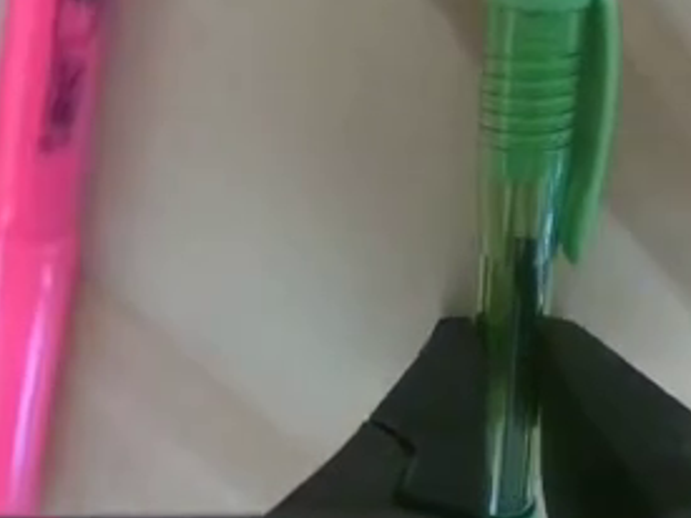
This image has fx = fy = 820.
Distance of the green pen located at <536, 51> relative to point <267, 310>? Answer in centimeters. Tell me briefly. 4.1 centimeters
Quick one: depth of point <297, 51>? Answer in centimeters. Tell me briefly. Approximately 8.3 centimeters.
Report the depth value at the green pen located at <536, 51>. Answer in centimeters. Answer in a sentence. I'd estimate 8.1 centimeters.
